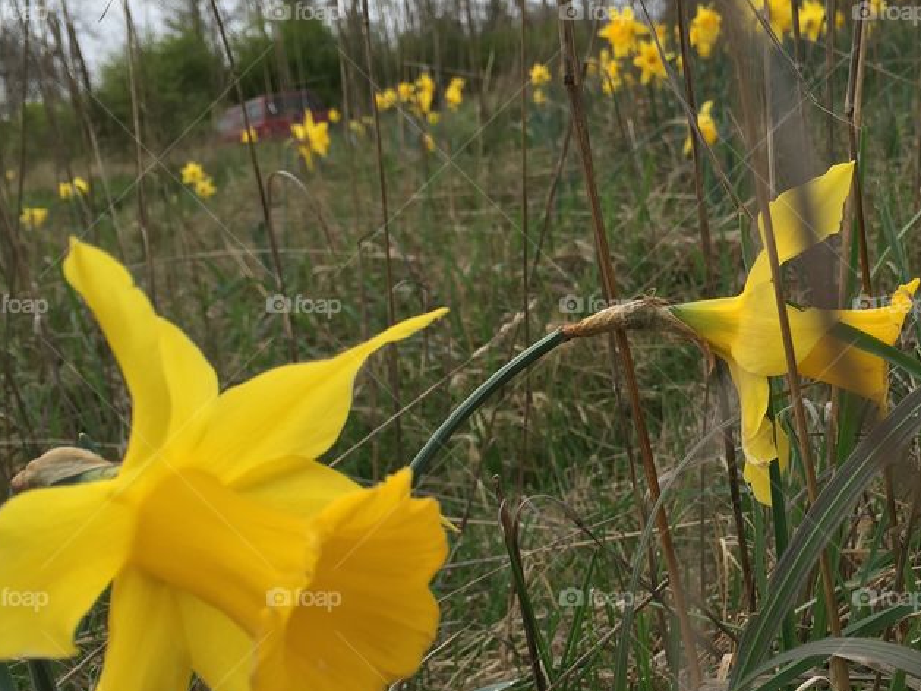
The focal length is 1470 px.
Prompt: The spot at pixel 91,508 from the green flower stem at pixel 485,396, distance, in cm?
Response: 7.1cm.

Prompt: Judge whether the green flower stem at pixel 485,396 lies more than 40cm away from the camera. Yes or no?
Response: No.

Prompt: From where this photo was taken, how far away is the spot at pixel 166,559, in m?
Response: 0.244m.

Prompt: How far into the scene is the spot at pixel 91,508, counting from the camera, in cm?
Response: 23.4cm.

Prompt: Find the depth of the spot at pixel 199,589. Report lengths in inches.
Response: 9.7in.

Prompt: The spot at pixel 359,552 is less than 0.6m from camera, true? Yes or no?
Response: Yes.

